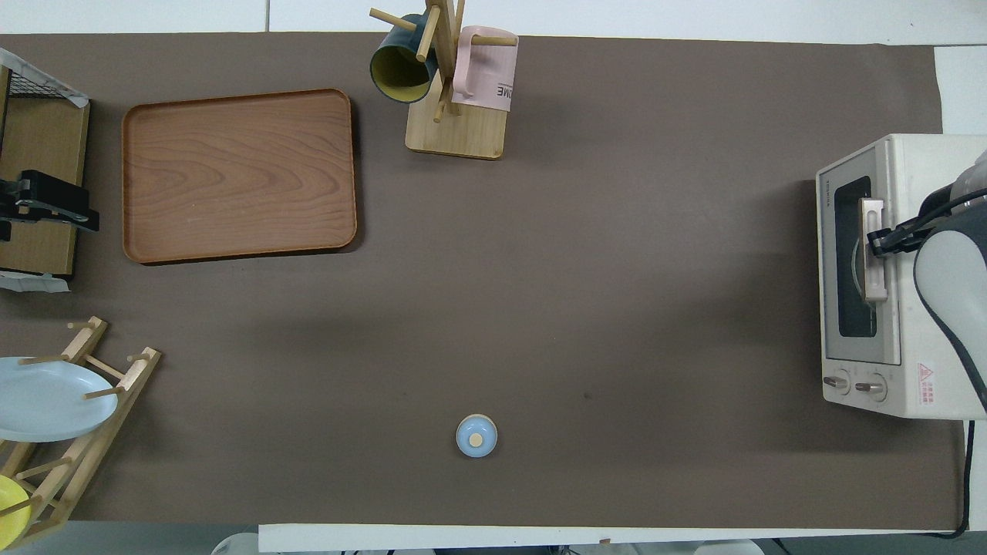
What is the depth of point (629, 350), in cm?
84.4
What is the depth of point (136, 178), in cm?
85.3
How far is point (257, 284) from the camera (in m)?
0.846
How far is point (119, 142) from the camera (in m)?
0.874
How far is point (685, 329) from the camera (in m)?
0.846
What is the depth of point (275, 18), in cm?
88.8
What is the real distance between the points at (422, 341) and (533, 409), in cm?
20.8
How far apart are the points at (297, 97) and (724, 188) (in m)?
0.724
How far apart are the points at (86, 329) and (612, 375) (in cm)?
82.6
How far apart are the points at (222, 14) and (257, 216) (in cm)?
35.9
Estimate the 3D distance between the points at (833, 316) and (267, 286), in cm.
88.8
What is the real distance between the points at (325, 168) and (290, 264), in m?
0.165
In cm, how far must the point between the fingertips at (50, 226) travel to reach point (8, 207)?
8.9
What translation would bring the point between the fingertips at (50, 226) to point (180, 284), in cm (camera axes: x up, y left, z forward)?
-6.4, 5.0, 30.8
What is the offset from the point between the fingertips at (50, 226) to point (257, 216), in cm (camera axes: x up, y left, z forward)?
4.7, -7.0, 31.3
